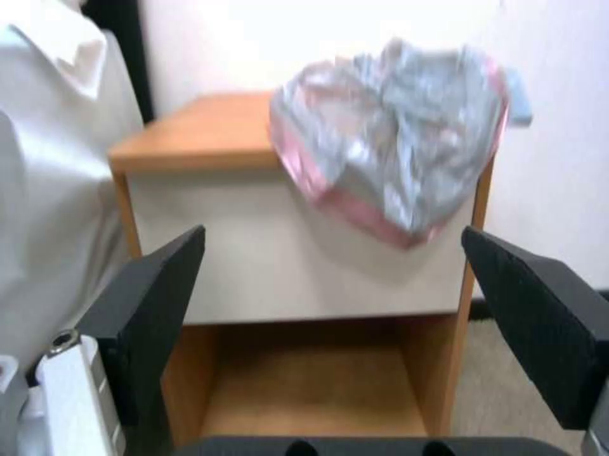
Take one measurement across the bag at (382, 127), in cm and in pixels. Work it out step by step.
Physical size ≈ 17.4 cm
Opposite edges: (337, 210), (424, 50)
Size in pixels = √((424 − 337)² + (210 − 50)²) = 182 px
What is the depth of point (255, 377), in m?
0.582
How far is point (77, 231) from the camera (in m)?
0.337
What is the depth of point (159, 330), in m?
0.091
